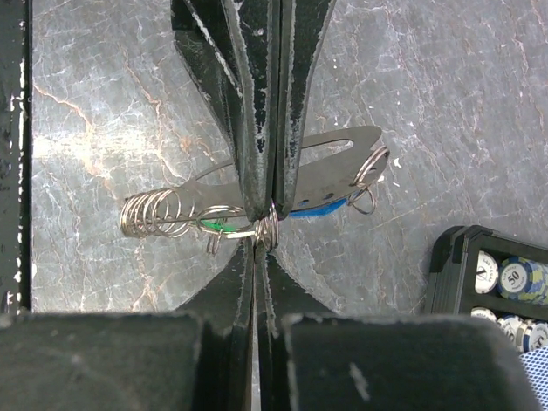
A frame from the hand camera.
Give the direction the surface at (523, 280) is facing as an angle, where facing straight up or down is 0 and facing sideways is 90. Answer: 85 deg
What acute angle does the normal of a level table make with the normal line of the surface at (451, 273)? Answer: 87 deg
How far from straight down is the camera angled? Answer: 13 deg
